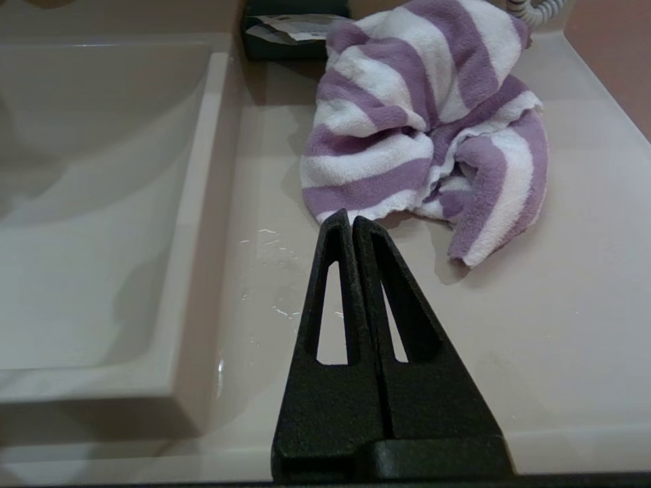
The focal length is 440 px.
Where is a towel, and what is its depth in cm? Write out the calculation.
Location: (422, 136)
Edges: (316, 100), (547, 148)
Span in the image = sqrt((547 - 316)^2 + (148 - 100)^2) = 236 px
True span: about 16.6 cm
Depth = focal length * true span / span in the image = 440 * 16.6 / 236 = 30.9 cm
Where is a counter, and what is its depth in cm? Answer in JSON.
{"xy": [566, 326], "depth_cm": 26.4}
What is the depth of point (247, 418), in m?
0.238
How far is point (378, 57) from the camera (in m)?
0.303
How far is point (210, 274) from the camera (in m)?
0.266
